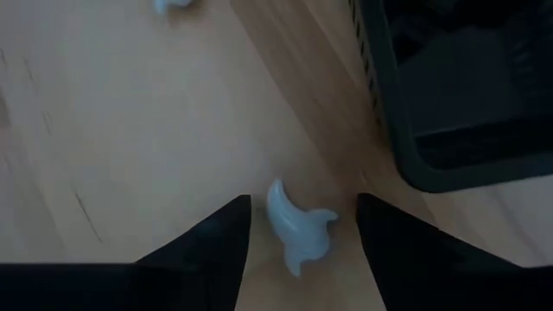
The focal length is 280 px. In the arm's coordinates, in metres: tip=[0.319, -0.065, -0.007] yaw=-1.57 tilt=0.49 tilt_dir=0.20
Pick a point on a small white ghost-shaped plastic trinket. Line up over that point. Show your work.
Small white ghost-shaped plastic trinket: at (298, 226)
Going straight down, the gripper lands at: (304, 203)
Offset right in the picture ≈ -0.003 m
Offset up in the picture ≈ -0.009 m
Picture right, in the arm's axes = (cos(yaw), sin(yaw)) = (cos(-1.57), sin(-1.57)) = (0.001, -1.000)
Picture up, in the arm's axes = (-sin(yaw), cos(yaw)) = (1.000, 0.001)
Move = offset right × picture right + offset up × picture up = -0.003 × (0.001, -1.000) + (-0.009) × (1.000, 0.001) = (-0.009, 0.003) m
New position = tip + move = (0.319, -0.065) + (-0.009, 0.003) = (0.310, -0.062) m
Length of the move = √((-0.009)² + 0.003²) = 0.009 m
Lined up before the move (within 0.02 m)? 0.009 < 0.02, so yes
